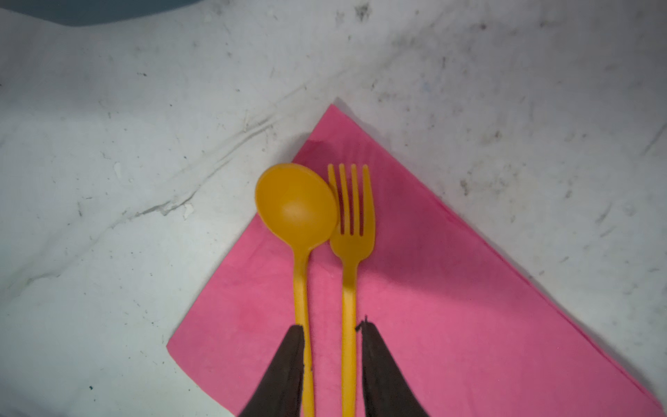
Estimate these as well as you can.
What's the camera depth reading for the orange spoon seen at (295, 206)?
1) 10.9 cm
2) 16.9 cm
1

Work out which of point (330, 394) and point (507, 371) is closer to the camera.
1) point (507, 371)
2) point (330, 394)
1

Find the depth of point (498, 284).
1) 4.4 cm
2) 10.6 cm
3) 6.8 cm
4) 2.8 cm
2

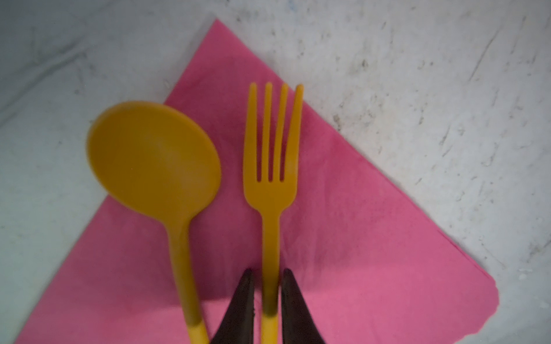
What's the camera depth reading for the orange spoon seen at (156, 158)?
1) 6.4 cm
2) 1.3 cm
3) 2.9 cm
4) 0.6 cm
1

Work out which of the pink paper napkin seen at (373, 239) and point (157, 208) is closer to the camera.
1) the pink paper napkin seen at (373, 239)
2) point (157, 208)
2

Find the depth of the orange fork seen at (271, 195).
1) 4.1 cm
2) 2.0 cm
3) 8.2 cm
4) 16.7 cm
3

